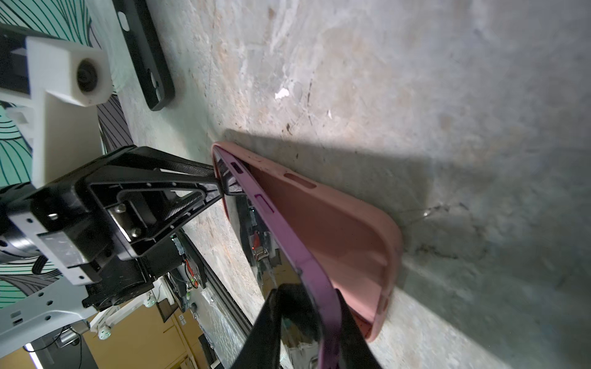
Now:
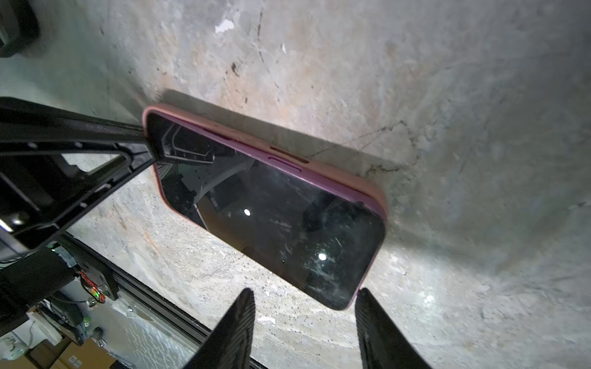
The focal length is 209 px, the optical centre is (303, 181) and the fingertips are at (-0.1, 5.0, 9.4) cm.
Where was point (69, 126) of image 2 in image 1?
[173, 168]
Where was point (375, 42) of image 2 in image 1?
[425, 114]
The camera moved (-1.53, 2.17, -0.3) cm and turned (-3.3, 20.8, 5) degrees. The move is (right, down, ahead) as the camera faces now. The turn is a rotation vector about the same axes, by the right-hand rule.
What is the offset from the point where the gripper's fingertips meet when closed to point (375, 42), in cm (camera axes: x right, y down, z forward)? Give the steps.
Same point in image 1: (425, 114)
Lens distortion: small
Corrected for the turn = (425, 114) rotated by (3.3, -20.8, -5) degrees = (333, 103)
Disparity in y = 103 - 42 = 61 px
Pixels from centre = 103 - 181 = -78 px
Depth = (focal length × move down - pixels from centre × move ahead) / disparity = (209 × 2.17 - (-78) × (-0.3)) / 61 = (453.53 - 23.4) / 61 = 430.13 / 61 = 7.1 cm
Right of the camera ≈ 2.4 cm
Down from the camera ≈ -4.4 cm
Offset = (right, down, depth) - fingertips = (2.4, -4.4, 7.1) - (-0.1, 5.0, 9.4) = (2.5, -9.4, -2.3) cm
Is that point where the fingertips would close? no
